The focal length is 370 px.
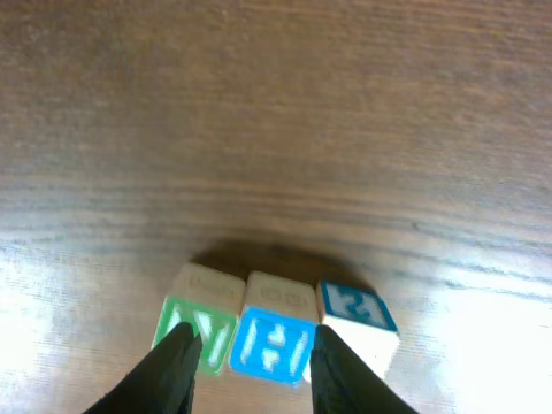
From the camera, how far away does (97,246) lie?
0.167 m

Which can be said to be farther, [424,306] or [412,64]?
[424,306]

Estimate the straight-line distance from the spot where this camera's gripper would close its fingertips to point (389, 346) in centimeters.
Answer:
7.6

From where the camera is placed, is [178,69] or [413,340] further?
[413,340]

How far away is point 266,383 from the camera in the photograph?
0.618ft

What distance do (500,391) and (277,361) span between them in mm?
119

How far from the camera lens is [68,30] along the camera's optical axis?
0.463ft

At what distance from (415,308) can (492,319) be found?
0.035m

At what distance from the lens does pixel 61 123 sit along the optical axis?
152mm

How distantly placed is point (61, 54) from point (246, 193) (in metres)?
0.094

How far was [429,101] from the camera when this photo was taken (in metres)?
0.149

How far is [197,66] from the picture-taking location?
0.476 feet

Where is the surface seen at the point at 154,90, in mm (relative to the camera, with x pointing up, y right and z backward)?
(47, -49, -148)

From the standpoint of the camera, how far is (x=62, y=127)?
0.152 m

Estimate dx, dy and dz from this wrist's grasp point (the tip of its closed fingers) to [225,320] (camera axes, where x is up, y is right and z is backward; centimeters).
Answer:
(-0.9, -1.3, -4.8)

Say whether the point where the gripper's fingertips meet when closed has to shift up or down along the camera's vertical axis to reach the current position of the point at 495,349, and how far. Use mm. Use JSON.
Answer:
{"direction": "down", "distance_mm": 32}

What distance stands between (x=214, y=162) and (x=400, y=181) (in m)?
0.078

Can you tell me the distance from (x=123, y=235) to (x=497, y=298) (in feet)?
0.560

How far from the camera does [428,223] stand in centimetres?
16.3

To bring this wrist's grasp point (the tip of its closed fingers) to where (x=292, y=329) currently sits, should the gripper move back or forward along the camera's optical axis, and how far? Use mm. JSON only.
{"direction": "forward", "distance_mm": 48}

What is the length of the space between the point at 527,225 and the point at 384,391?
135 millimetres

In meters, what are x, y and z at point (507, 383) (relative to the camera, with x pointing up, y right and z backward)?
(-0.085, 0.111, -0.186)

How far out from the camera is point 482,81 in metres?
0.146

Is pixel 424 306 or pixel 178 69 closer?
pixel 178 69

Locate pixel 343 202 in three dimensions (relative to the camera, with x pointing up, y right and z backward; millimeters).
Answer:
(2, 28, -161)
